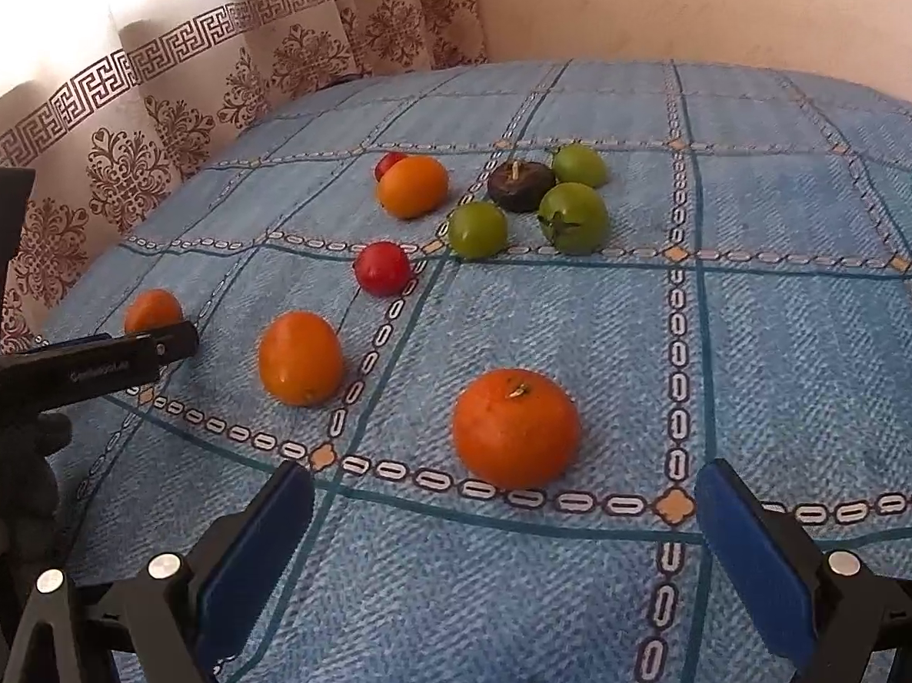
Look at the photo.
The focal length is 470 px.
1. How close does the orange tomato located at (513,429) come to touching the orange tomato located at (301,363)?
59 mm.
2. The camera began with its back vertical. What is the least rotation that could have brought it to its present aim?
44 deg.
